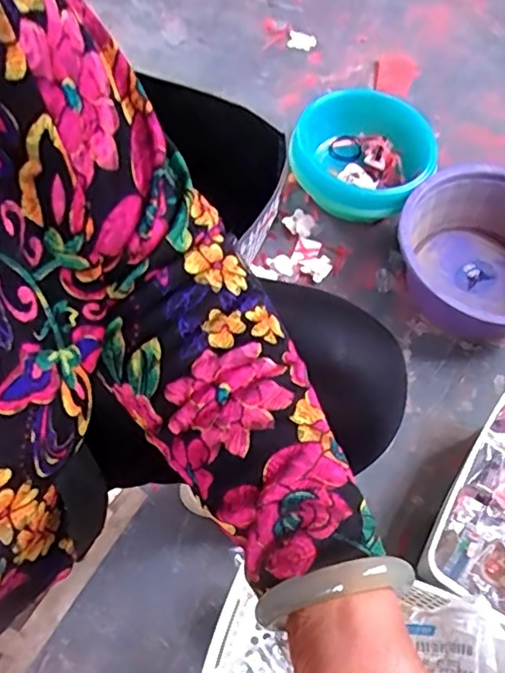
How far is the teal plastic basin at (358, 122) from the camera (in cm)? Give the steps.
Edge pixels: (288, 155), (438, 155)
Real size ≈ 25.3 cm
Size in pixels = 438 - 288 = 150 px
Focal length ≈ 580 px
Distance from the camera = focal length * real size / size in pixels = 580 * 25.3 / 150 = 97.8 cm
